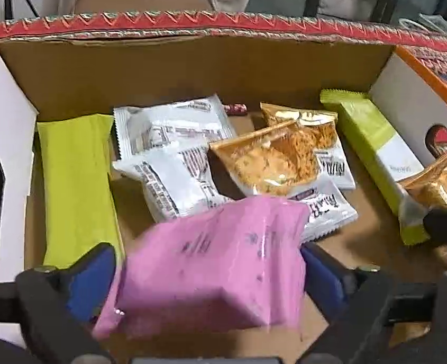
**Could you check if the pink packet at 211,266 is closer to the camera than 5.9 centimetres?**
no

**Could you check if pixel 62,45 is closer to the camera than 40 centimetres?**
yes

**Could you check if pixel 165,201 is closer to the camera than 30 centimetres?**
yes

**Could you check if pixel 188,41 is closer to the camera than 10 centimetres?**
no

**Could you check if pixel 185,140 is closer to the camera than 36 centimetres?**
yes

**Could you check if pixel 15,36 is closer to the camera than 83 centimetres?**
yes

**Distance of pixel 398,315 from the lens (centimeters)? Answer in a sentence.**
The depth of pixel 398,315 is 8.9 centimetres.

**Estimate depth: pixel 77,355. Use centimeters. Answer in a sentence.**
The z-distance from the camera to pixel 77,355 is 6.3 centimetres.

